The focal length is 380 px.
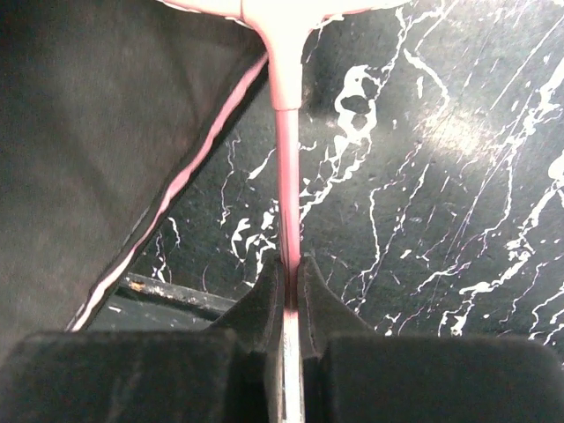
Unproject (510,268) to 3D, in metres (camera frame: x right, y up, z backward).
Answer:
(0.158, -0.039, -0.255)

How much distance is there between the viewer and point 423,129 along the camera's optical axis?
0.215 m

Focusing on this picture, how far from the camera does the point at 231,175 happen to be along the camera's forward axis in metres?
0.253

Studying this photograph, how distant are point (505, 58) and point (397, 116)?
0.060 m

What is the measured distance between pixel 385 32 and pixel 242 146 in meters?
0.104

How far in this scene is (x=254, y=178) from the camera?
25.1 cm

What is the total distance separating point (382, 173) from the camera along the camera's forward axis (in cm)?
23.4

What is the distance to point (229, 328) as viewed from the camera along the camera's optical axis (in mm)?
79

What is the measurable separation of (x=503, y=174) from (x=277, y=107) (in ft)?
0.578

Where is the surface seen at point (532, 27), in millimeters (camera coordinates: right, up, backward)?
(123, 90, -180)

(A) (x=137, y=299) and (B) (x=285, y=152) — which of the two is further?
(A) (x=137, y=299)

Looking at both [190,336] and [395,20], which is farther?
[395,20]

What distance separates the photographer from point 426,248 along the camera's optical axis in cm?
25.8

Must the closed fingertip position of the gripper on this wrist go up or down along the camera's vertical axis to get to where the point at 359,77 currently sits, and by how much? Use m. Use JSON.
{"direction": "up", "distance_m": 0.095}

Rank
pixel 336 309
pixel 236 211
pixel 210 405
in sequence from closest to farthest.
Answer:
pixel 210 405 → pixel 336 309 → pixel 236 211

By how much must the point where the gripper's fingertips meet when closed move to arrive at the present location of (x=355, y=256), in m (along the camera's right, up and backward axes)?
(0.048, -0.011, -0.123)

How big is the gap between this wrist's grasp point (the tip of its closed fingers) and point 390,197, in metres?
0.118

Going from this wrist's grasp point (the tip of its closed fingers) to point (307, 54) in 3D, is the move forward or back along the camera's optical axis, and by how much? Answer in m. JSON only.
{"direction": "forward", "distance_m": 0.056}

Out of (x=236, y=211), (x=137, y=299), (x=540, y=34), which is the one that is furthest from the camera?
(x=137, y=299)

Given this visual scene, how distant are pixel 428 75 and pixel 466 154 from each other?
0.173ft

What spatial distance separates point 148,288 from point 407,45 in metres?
0.275

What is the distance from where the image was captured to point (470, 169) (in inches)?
8.77

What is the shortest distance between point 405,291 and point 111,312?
265 mm

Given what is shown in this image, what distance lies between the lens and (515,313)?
0.275 meters

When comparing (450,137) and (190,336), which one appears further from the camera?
(450,137)

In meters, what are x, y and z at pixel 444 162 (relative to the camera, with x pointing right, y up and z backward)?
(0.097, 0.029, -0.223)

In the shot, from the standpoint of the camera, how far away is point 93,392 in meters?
0.031
